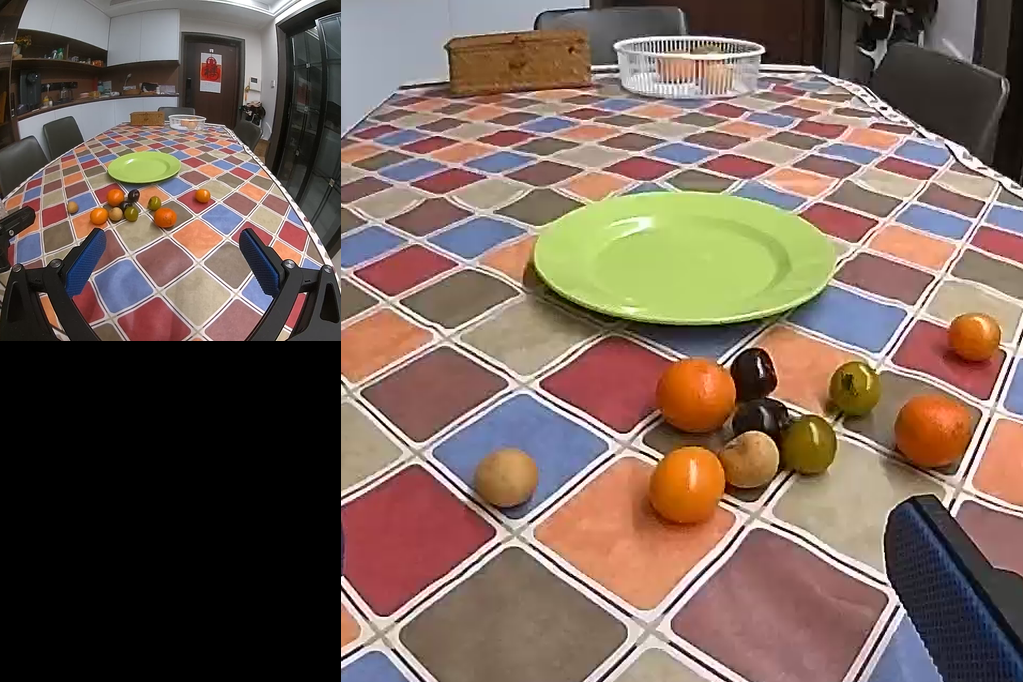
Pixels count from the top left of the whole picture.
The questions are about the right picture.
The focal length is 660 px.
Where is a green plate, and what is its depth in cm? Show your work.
Location: (685, 255)
Edge pixels: (532, 250), (836, 265)
Size in pixels = sqrt((836 - 532)**2 + (265 - 250)**2) = 304 px
Actual size ~ 22.0 cm
Depth = focal length * actual size / size in pixels = 660 * 22.0 / 304 = 47.8 cm
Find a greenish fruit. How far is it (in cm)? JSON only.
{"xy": [808, 442], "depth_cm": 29.3}
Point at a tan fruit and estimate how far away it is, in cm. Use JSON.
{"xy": [749, 459], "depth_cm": 28.5}
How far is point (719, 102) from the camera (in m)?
1.001
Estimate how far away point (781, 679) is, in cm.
20.9
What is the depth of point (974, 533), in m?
0.258
